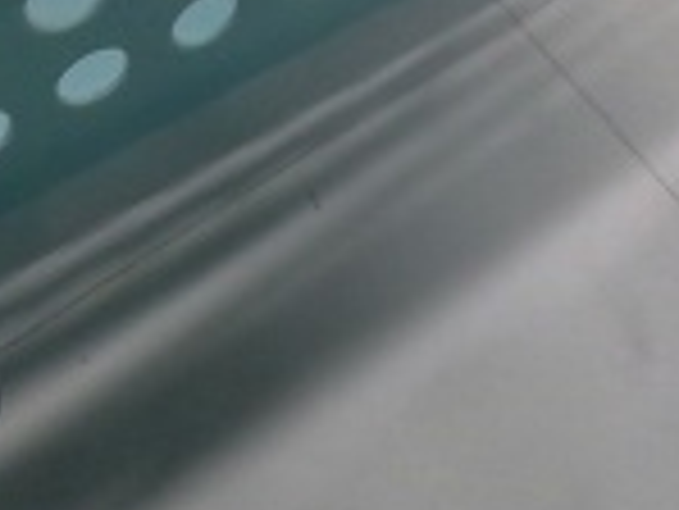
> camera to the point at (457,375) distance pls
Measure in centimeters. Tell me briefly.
That's 12.8 cm.
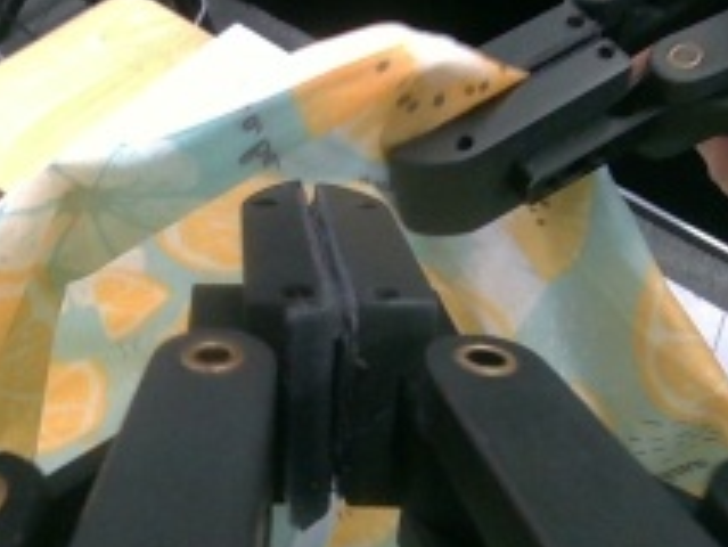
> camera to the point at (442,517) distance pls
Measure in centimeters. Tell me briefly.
That's 7.9 cm.
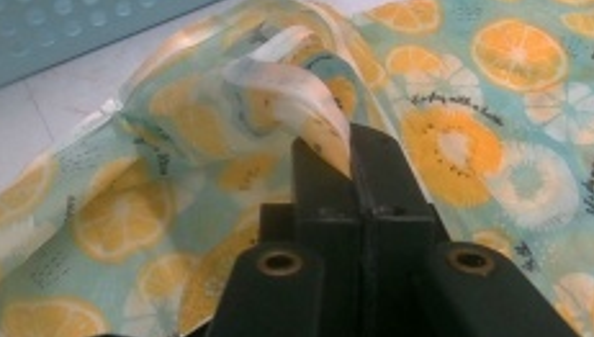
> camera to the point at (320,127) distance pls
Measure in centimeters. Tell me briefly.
That's 11.2 cm.
